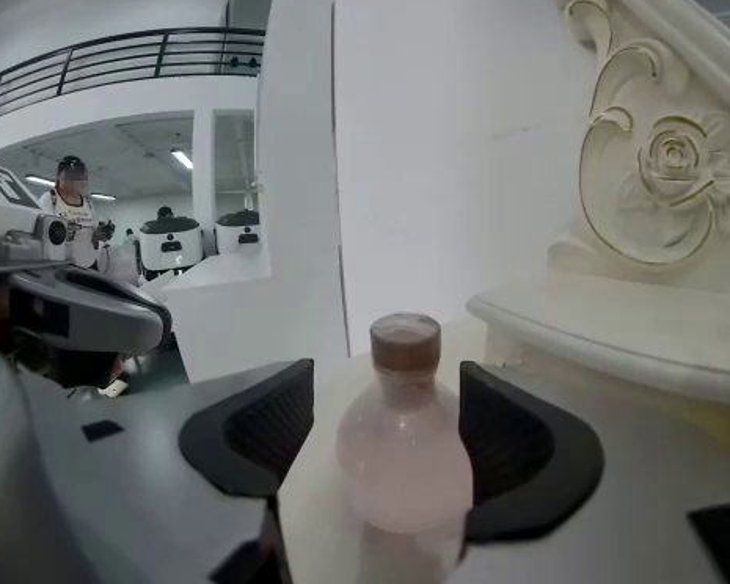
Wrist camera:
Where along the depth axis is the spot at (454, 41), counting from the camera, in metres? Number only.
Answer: 0.227
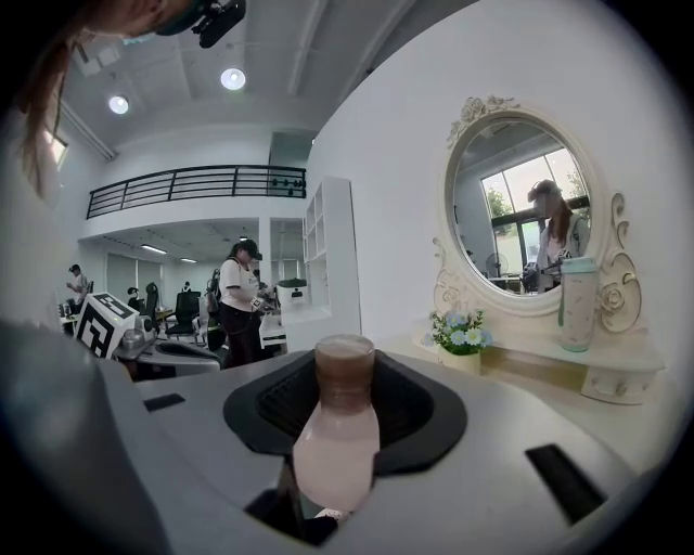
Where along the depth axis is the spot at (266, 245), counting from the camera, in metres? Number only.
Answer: 2.964
